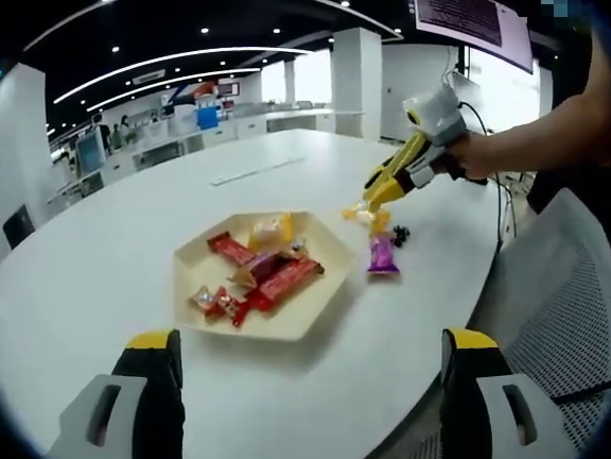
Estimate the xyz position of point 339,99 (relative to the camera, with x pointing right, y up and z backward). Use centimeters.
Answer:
(74.8, 287.5, -432.7)

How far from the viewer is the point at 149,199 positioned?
0.508 meters

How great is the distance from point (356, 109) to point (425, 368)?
15.868ft

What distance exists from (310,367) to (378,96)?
4.822 m

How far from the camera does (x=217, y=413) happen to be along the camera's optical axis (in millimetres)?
121

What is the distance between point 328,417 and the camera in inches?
4.82

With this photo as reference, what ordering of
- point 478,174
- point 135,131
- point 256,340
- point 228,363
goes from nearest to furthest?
1. point 228,363
2. point 256,340
3. point 478,174
4. point 135,131

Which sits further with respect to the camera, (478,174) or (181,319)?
(478,174)

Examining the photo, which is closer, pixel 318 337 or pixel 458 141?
pixel 318 337

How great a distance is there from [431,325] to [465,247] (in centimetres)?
17.2

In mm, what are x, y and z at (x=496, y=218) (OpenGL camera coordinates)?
(414, 28, -354)

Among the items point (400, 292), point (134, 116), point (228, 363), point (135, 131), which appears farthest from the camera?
point (134, 116)

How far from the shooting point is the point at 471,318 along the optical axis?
17.9cm

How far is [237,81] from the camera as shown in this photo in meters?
5.994

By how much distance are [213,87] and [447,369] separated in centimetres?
753.6

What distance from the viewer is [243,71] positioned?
18.834ft

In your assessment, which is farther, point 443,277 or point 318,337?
point 443,277

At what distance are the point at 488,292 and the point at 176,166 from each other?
3.344ft

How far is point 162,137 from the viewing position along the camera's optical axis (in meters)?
1.855

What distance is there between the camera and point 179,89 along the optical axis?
510.0 centimetres

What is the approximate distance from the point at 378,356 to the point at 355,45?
5152 millimetres

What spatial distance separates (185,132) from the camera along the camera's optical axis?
6.775 feet

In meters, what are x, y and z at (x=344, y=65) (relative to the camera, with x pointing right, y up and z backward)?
(0.809, 3.516, -3.816)
